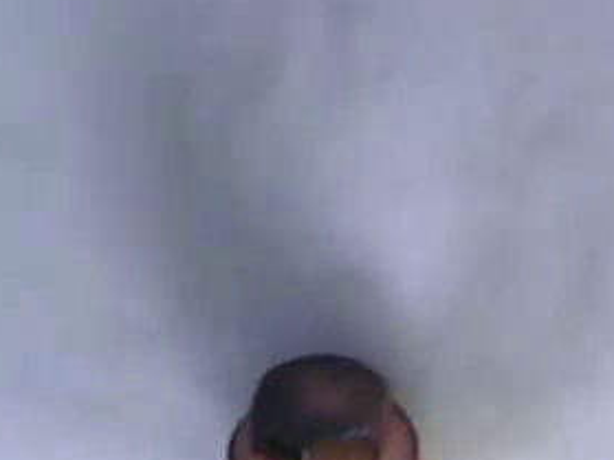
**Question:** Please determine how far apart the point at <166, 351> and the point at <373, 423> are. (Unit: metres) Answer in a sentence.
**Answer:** The point at <373, 423> lies at a distance from the point at <166, 351> of about 0.03 metres.

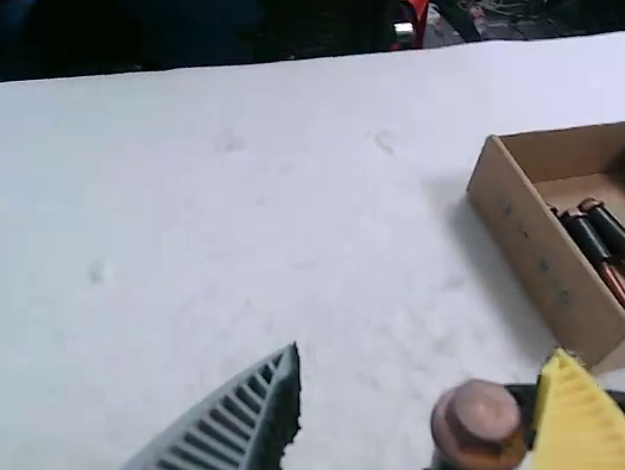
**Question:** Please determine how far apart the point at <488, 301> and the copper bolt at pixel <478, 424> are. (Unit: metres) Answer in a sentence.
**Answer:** The copper bolt at pixel <478, 424> lies at a distance from the point at <488, 301> of about 0.22 metres.

